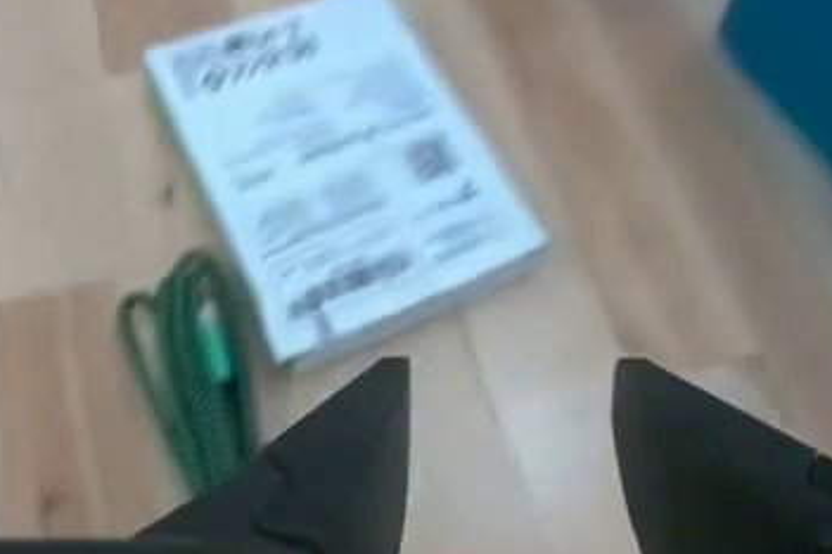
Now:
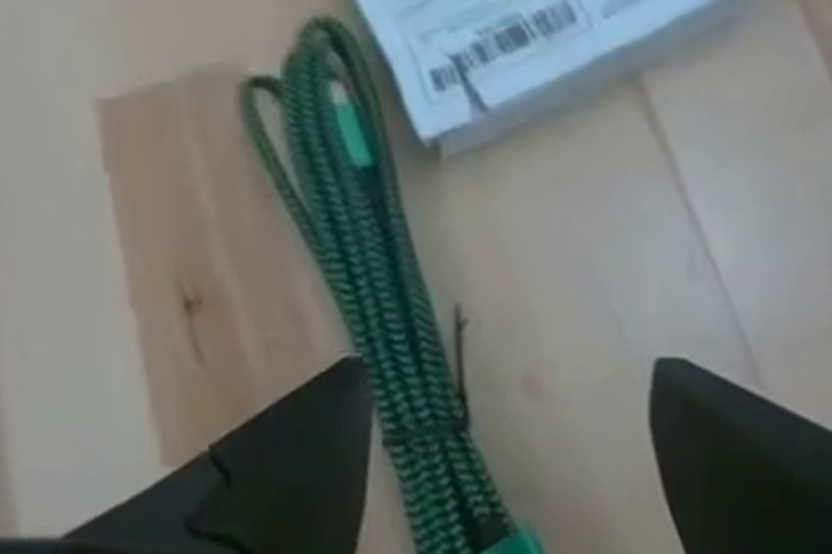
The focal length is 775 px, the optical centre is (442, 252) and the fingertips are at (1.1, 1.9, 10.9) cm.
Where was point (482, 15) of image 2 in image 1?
[333, 258]
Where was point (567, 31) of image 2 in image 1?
[402, 276]
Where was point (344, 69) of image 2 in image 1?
[215, 292]
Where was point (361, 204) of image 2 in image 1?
[220, 413]
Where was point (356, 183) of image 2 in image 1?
[216, 393]
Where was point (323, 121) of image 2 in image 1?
[194, 334]
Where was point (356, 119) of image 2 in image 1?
[222, 335]
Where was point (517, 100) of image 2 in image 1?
[360, 330]
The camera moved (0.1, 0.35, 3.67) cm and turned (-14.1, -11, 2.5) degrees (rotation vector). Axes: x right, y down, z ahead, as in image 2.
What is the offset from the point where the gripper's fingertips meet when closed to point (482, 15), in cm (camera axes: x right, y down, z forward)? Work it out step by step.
In image 1: (333, 258)
Lens distortion: small
Corrected for the turn = (333, 258) rotated by (14.1, 11, -2.5) degrees = (478, 66)
Shift in y = 66 − 15 = 51 px
Pixels from centre = 66 − 252 = -186 px
Depth = (focal length × move down − pixels from centre × move ahead) / shift = (775 × 0.35 − (-186) × 3.67) / 51 = (271.25 − (-682.62)) / 51 = 953.87 / 51 = 18.7 cm
Right of the camera = (x − centre x) × depth / focal length = (482 − 442) × 18.7 / 775 = 1.0 cm
Down from the camera = (y − centre y) × depth / focal length = (15 − 252) × 18.7 / 775 = -5.7 cm
From the fingertips = (right, down, depth) − fingertips = (1.0, -5.7, 18.7) − (1.1, 1.9, 10.9) = (-0.1, -7.6, 7.8) cm
Would closing now pinch that exact spot? no
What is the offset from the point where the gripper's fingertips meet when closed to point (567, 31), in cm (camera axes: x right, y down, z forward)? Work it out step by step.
In image 1: (402, 276)
Lens distortion: small
Corrected for the turn = (402, 276) rotated by (14.1, 11, -2.5) degrees = (550, 80)
Shift in y = 80 − 31 = 49 px
Pixels from centre = 80 − 252 = -172 px
Depth = (focal length × move down − pixels from centre × move ahead) / shift = (775 × 0.35 − (-172) × 3.67) / 49 = (271.25 − (-631.24)) / 49 = 902.49 / 49 = 18.4 cm
Right of the camera = (x − centre x) × depth / focal length = (567 − 442) × 18.4 / 775 = 3.0 cm
Down from the camera = (y − centre y) × depth / focal length = (31 − 252) × 18.4 / 775 = -5.2 cm
From the fingertips = (right, down, depth) − fingertips = (3.0, -5.2, 18.4) − (1.1, 1.9, 10.9) = (1.9, -7.1, 7.5) cm
Would closing now pinch that exact spot? no
